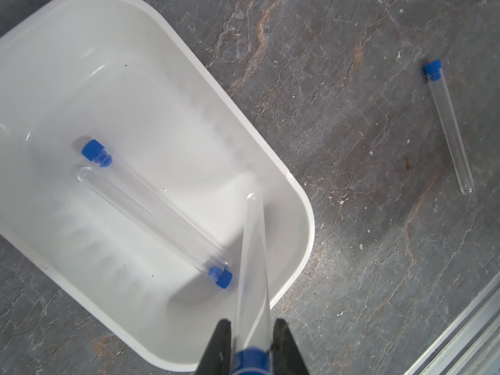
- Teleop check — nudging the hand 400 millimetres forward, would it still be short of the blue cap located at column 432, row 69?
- No
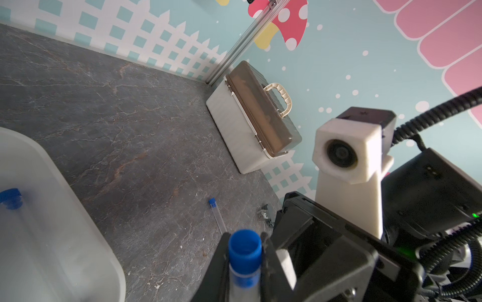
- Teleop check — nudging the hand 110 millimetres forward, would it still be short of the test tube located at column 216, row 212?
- Yes
